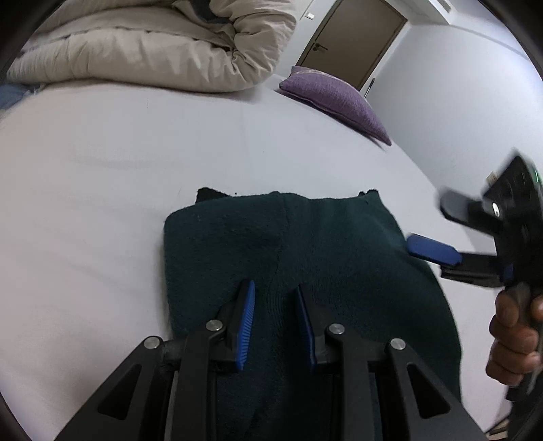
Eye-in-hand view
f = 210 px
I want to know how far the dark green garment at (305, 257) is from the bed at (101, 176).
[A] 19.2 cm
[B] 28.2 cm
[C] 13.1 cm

A

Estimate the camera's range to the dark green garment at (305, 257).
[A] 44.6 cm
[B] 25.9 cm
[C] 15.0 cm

C

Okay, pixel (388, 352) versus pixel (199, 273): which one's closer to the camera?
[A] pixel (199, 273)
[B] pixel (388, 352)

B

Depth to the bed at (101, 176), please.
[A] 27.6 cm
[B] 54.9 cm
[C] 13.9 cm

C

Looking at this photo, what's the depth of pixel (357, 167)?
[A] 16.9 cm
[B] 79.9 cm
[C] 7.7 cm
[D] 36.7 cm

D

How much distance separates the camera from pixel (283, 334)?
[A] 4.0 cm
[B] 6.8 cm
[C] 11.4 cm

C

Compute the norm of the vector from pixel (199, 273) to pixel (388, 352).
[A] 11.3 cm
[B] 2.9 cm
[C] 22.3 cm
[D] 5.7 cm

A

